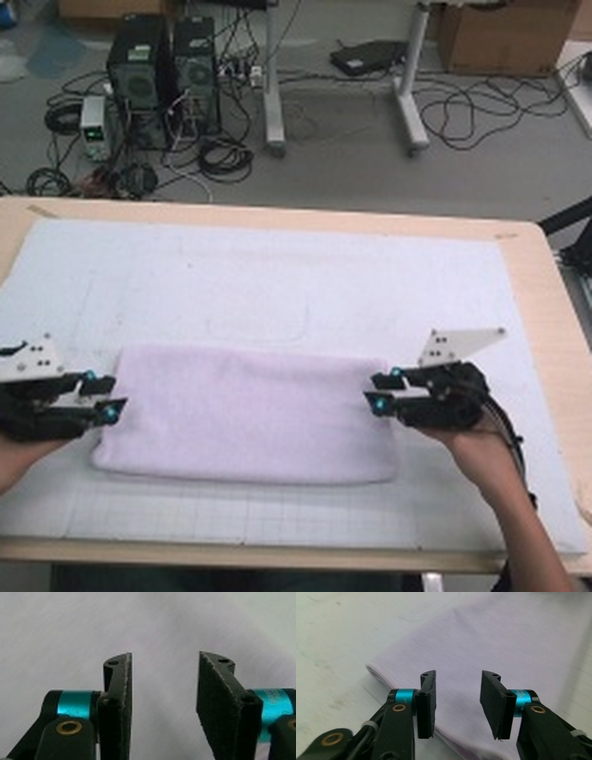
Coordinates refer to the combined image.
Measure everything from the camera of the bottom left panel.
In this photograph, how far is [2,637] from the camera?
0.205 meters

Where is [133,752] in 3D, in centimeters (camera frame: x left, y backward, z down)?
(0.8, -15.4, 3.9)

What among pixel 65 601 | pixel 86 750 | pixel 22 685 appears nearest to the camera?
pixel 86 750

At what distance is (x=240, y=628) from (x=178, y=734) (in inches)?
3.20

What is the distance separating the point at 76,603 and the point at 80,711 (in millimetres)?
157

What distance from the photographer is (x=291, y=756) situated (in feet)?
0.208

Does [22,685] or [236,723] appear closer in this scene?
[236,723]

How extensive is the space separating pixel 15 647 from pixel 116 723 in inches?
6.02

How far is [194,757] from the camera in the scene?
15.1cm

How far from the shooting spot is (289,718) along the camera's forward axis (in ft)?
0.244

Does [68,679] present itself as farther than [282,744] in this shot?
Yes

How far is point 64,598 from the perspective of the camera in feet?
0.738

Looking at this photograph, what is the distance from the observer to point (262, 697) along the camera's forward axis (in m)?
0.082

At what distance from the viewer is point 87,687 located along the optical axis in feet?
0.582

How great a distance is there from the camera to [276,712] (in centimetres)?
7.8

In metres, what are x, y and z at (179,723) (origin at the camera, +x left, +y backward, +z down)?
(-0.017, -0.162, 0.025)

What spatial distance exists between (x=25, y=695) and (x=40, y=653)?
0.107 feet
